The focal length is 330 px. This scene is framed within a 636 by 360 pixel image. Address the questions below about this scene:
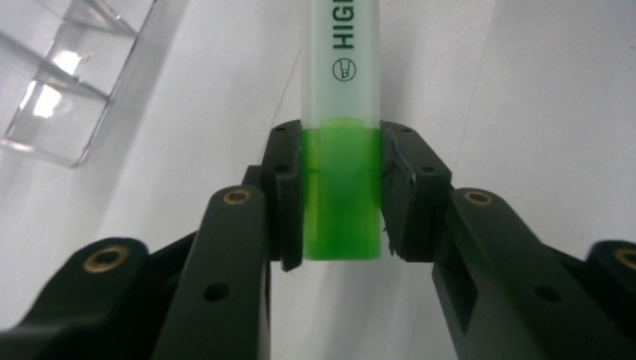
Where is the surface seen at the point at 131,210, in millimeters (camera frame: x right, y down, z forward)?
(-98, 16, 170)

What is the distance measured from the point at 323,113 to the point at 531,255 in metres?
0.059

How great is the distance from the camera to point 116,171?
176 mm

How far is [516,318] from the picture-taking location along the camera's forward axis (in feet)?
0.168

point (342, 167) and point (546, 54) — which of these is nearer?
point (342, 167)

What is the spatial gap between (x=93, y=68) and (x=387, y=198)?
0.196 m

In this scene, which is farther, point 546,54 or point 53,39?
point 53,39

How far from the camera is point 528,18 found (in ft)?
0.537

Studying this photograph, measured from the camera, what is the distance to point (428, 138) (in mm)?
157

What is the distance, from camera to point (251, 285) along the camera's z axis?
0.181 feet

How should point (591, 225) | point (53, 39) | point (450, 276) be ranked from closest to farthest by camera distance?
point (450, 276)
point (591, 225)
point (53, 39)

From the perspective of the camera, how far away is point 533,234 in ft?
0.220

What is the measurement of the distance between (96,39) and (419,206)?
21.8cm

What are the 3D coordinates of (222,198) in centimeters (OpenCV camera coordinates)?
(-2.3, 0.4, 7.7)

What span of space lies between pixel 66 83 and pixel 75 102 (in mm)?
15

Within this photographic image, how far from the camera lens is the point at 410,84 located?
0.539 ft

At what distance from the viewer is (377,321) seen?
142mm

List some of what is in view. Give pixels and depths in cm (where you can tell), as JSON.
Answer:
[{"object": "green highlighter", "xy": [341, 113], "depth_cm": 9.0}, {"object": "clear plastic divided box", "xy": [65, 71]}]
